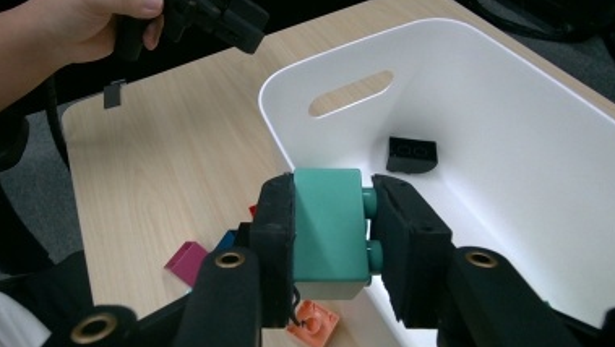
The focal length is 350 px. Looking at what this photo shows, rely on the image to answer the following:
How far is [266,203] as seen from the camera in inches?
3.34

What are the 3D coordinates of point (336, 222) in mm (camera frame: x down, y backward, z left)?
(13, -95, -8)

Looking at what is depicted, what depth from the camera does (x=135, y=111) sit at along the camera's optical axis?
0.446m

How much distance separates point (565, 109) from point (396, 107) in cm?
13.9

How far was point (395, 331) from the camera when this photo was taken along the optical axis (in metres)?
0.146

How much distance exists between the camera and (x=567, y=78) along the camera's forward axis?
452mm

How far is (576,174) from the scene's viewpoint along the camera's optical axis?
0.240m

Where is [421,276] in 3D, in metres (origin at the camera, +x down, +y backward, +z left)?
(0.022, -0.076, -0.024)

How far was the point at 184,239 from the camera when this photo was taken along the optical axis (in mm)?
340

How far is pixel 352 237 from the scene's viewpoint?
93 mm

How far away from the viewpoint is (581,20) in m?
1.433

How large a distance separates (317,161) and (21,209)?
1.190m

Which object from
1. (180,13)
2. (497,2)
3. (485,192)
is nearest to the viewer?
(180,13)

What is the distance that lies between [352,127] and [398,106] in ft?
0.162

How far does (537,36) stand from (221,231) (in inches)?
66.62

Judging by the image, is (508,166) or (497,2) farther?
(497,2)

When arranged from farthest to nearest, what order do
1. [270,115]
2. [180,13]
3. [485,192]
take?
[485,192] → [180,13] → [270,115]

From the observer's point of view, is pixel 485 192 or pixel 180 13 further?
pixel 485 192

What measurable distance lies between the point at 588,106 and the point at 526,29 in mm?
1605

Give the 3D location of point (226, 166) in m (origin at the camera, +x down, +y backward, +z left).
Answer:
(-0.008, -0.389, 0.090)

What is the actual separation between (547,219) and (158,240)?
0.340m

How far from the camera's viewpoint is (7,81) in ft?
1.038

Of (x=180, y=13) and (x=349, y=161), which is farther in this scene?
(x=349, y=161)
